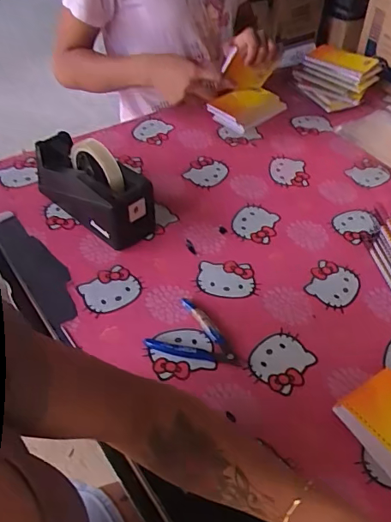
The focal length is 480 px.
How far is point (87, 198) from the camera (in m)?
0.677
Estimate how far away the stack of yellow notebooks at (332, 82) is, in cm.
99.6
